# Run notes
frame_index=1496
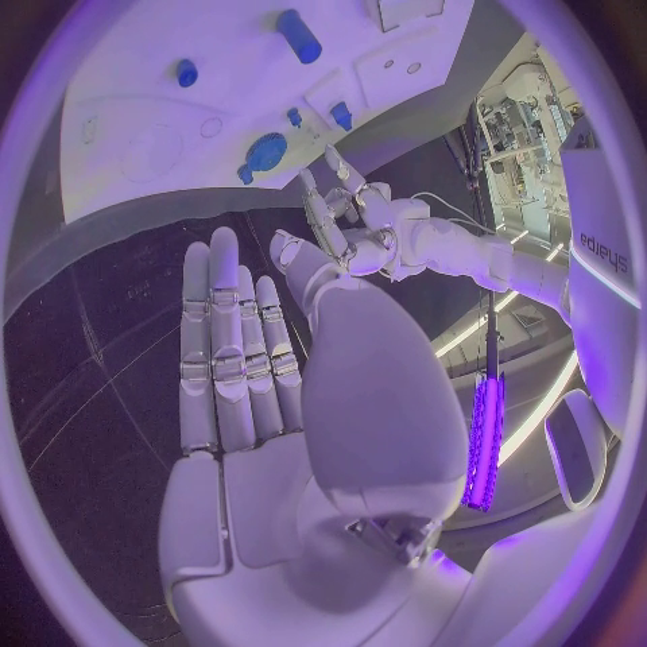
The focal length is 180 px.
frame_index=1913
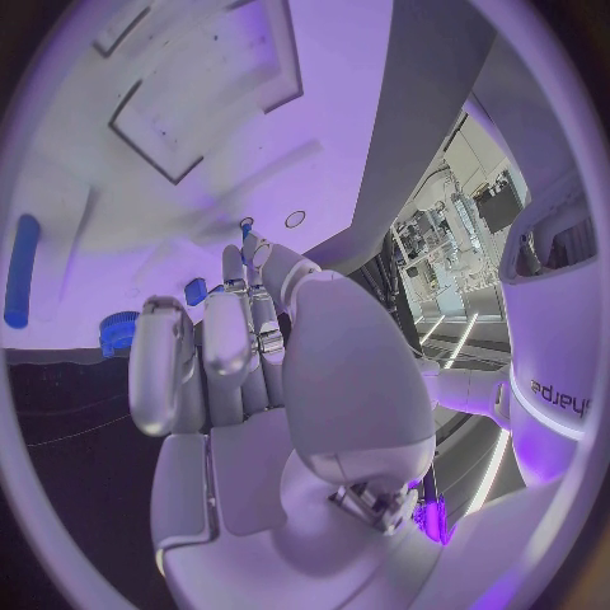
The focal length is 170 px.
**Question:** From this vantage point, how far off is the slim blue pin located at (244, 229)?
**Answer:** 0.128 m

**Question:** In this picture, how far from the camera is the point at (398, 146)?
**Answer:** 0.131 m

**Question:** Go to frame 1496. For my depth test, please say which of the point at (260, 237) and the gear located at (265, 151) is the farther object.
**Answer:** The point at (260, 237)

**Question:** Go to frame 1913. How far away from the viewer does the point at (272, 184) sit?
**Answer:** 0.113 m

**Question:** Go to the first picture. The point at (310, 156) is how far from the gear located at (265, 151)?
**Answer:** 0.133 m

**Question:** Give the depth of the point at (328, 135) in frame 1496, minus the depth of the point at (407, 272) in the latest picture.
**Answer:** -2.706 m

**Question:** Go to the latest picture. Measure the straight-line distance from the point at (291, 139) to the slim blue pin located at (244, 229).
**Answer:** 0.066 m

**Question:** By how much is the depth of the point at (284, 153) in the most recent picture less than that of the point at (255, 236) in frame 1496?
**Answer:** 0.833 m

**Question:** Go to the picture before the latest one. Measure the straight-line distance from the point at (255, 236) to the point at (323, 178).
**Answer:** 0.592 m

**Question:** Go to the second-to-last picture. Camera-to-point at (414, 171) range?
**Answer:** 0.565 m

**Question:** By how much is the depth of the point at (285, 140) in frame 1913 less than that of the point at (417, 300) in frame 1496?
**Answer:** 0.947 m

